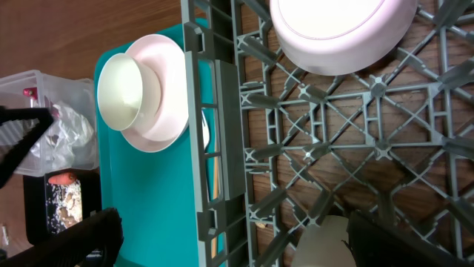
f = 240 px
Question: Drag the teal tray at (145,178) horizontally toward the nearest side edge of the frame. Which of its sides is at the front, left or right?
Answer: left

Question: Facing the lens head-on, would the teal tray at (145,178) be off to your right or left?
Answer: right

